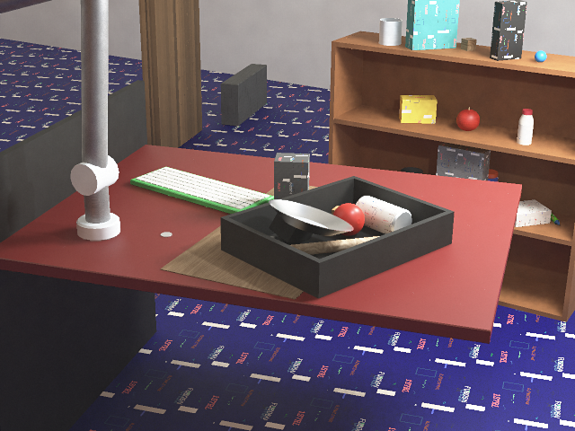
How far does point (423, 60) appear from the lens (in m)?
3.19

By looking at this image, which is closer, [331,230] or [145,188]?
[331,230]

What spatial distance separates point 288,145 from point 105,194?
8.909 feet

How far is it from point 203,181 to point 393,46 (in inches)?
39.92

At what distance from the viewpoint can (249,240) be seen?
1910 millimetres

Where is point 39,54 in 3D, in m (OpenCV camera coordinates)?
(-1.741, -1.130, 6.576)

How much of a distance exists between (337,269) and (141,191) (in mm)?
712

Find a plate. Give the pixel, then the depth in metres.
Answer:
(310,217), 2.004 metres

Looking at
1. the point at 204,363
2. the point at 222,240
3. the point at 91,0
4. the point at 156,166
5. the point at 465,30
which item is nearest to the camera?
the point at 91,0

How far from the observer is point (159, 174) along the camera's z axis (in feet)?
7.82

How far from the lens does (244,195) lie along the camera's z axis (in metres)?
2.25

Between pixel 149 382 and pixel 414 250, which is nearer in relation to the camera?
pixel 414 250

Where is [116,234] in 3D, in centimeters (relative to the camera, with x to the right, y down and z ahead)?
(-37.5, 4.2, 205.5)

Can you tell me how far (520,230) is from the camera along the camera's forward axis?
9.780ft

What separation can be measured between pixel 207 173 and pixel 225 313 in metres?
0.72

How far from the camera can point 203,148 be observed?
462.8cm

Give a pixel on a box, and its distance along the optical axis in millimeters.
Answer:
[290,174], 2149 millimeters

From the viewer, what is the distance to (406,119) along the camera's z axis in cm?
315.2

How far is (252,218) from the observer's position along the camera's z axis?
201.4 cm
